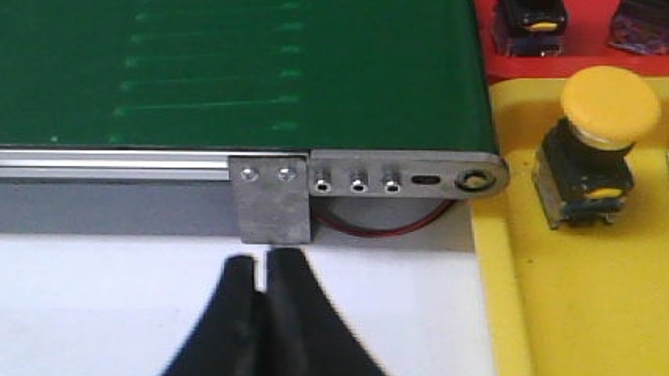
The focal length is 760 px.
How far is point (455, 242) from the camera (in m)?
0.36
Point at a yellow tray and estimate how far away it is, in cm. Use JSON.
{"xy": [627, 323], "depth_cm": 32.5}
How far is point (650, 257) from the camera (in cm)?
34.4
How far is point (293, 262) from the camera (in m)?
0.11
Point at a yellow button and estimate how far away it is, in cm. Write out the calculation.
Position in the image: (610, 102)
Opposite edges: (584, 69), (635, 140)
Span in the image = √((635 - 584)² + (140 - 69)²) = 87 px
Physical span ≈ 3.6 cm
Distance from the camera = focal length · physical span / span in the image = 760 · 3.6 / 87 = 31.4 cm
